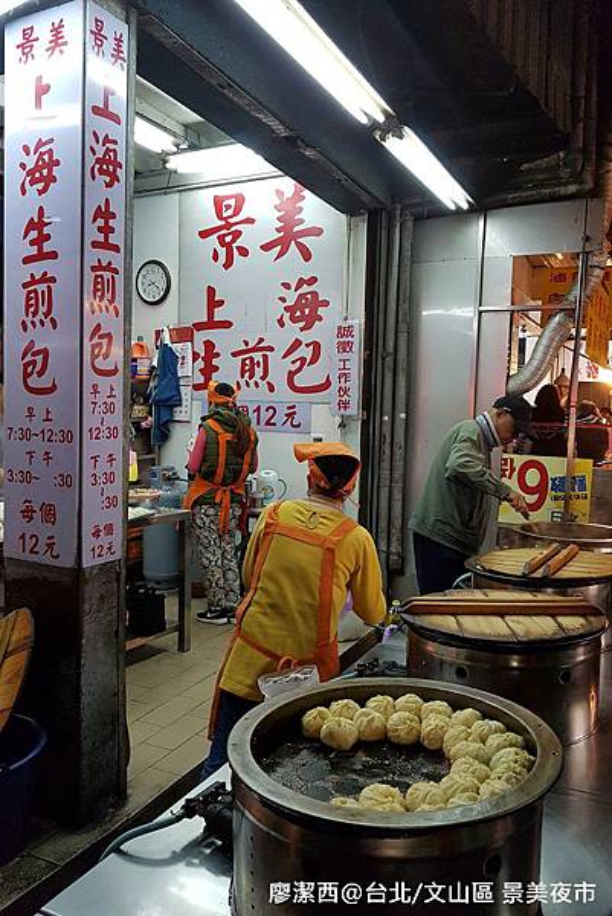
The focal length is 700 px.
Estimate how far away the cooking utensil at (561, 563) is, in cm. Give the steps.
Edges: (543, 575), (577, 546)
True size ≈ 17.8 cm
Size in pixels = √((577 − 543)² + (575 − 546)²) = 45 px
Depth = focal length × true size / size in pixels = 700 × 17.8 / 45 = 276.9 cm
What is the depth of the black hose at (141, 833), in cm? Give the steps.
Edges: (101, 855), (183, 815)
True size ≈ 21.3 cm
Size in pixels = √((183 − 101)² + (855 − 815)²) = 91 px
Depth = focal length × true size / size in pixels = 700 × 21.3 / 91 = 163.8 cm
